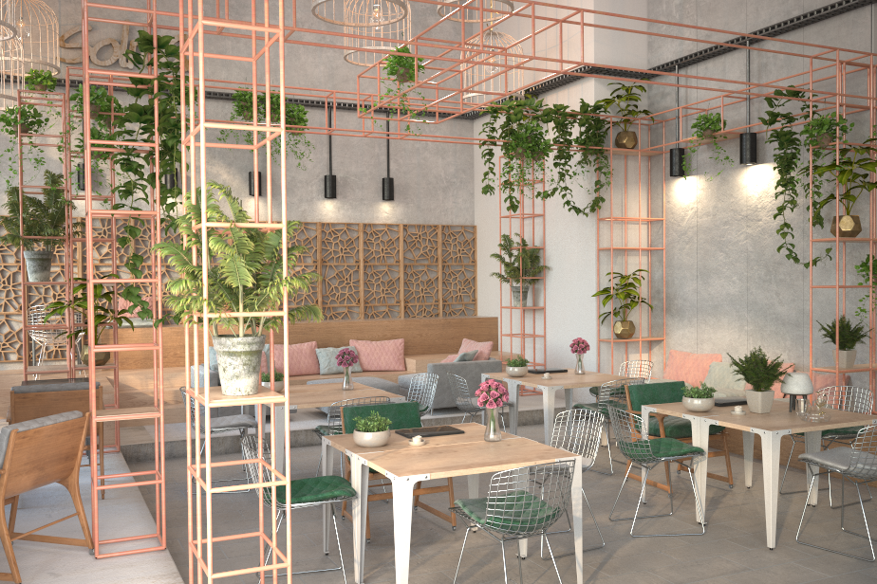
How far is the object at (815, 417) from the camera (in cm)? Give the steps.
Edges: (803, 418), (830, 415)
True size ≈ 20.2 cm
Apparent size = sqrt((830 - 803)^2 + (418 - 415)^2) = 27 px
Focal length ≈ 840 px
Distance from the camera = focal length * true size / apparent size = 840 * 20.2 / 27 = 628.4 cm
